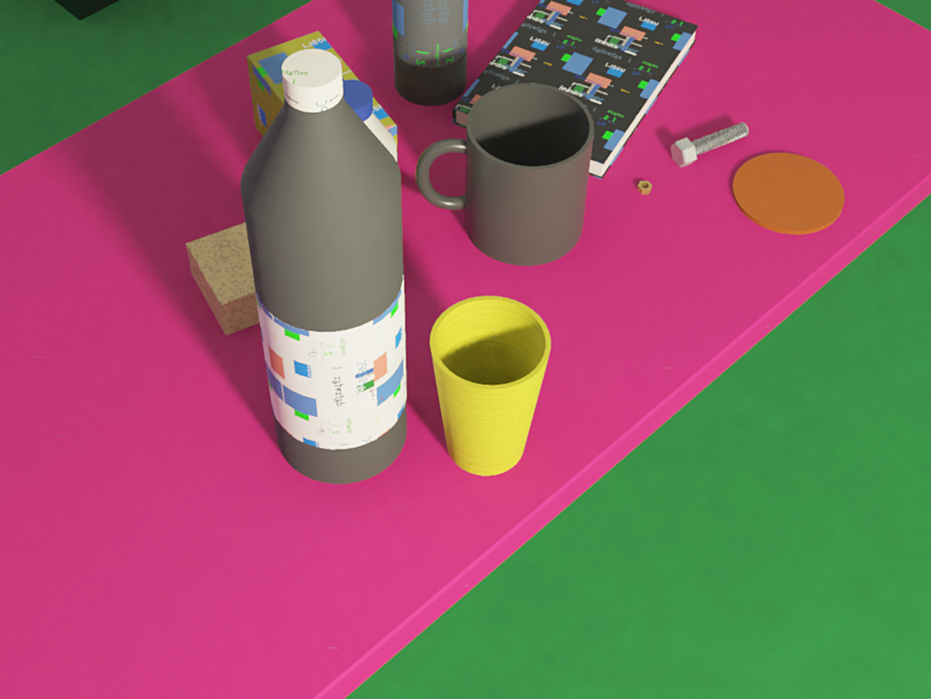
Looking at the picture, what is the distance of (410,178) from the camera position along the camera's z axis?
1.119m

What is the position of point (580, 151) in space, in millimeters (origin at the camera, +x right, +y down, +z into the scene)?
(80, -138, 999)

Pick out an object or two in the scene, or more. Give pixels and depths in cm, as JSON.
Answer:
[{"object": "mug", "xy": [516, 196], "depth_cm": 100.8}, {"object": "bolt", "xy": [705, 144], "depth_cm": 113.0}]

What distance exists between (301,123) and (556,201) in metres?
0.321

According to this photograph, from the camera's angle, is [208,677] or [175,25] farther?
[175,25]

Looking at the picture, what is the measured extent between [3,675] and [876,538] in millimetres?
1275

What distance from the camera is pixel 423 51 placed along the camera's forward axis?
1129 millimetres

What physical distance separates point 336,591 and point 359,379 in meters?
0.136

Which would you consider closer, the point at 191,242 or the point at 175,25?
the point at 191,242

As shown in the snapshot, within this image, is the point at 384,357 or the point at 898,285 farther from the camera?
the point at 898,285

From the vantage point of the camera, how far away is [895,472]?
190.3 centimetres

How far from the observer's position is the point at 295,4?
250.9 cm

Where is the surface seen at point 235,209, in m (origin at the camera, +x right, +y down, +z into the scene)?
(-0.176, -0.107, 1.094)

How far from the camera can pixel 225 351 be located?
100.6 centimetres

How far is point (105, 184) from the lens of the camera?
3.639 feet

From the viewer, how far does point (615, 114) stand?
1146 mm

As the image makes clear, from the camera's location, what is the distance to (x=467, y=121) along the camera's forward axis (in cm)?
101.6

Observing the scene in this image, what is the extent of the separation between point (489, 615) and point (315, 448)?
0.898m
